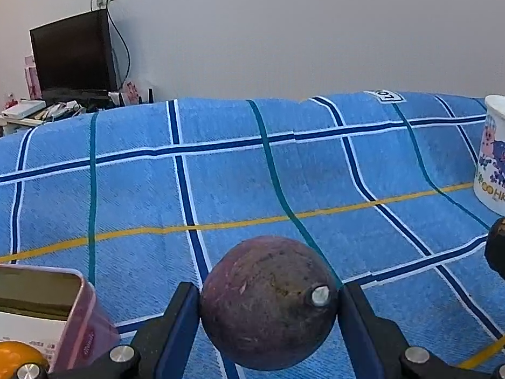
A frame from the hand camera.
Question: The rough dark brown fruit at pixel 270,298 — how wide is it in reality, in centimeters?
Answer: About 4.7 cm

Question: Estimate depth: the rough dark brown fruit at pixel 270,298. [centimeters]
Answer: About 9.9 cm

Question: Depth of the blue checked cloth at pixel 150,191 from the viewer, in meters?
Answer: About 0.259 m

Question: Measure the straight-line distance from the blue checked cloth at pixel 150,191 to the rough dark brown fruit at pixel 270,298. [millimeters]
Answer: About 191 mm

